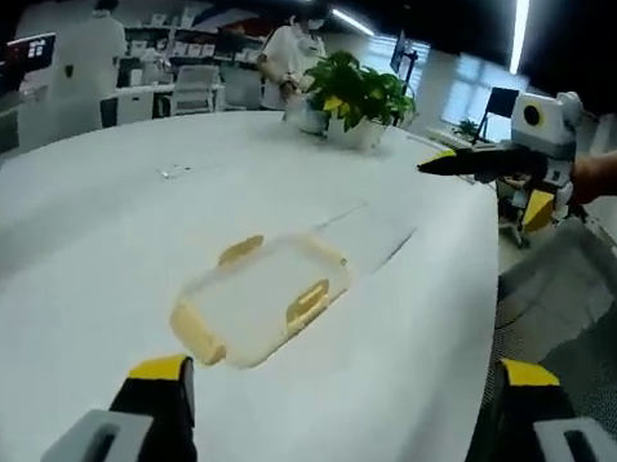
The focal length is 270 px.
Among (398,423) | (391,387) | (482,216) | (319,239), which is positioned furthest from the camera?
(482,216)

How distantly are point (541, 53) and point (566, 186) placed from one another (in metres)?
5.259

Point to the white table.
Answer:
(92, 239)

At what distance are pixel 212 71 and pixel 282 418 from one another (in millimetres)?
3099

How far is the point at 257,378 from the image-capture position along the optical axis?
0.191 meters

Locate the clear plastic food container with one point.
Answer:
[266, 297]

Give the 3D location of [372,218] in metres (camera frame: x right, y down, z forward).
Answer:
(0.110, -0.021, 0.465)

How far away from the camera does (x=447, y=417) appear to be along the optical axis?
171 mm

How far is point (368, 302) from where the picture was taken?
28.8 cm

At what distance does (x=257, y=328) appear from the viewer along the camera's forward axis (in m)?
0.234

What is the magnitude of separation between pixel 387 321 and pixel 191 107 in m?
2.984

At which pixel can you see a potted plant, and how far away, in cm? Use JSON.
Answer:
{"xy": [356, 97], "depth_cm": 77.5}

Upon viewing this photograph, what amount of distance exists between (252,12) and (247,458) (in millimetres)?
6528

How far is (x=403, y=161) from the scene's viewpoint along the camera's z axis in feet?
2.985

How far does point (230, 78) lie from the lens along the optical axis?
2510 millimetres

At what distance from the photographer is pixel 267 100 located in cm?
158.8

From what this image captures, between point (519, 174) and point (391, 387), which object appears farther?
point (519, 174)

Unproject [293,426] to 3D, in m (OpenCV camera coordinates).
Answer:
(-0.016, 0.140, 0.161)

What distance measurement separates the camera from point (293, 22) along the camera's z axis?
131.3 cm

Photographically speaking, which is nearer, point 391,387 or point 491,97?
point 391,387
